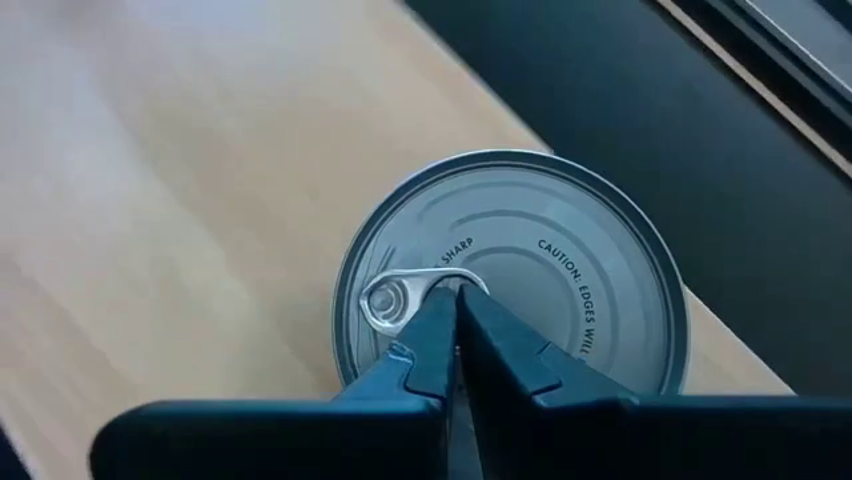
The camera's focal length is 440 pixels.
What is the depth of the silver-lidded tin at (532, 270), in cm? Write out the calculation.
Real size ≈ 9.5 cm
Edge pixels: (342, 264), (678, 275)
Size in pixels = √((678 - 342)² + (275 - 264)²) = 336 px
Depth = focal length × real size / size in pixels = 440 × 9.5 / 336 = 12.4 cm
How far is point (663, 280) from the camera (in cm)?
12.3
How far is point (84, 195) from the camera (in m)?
0.21
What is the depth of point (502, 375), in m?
0.07
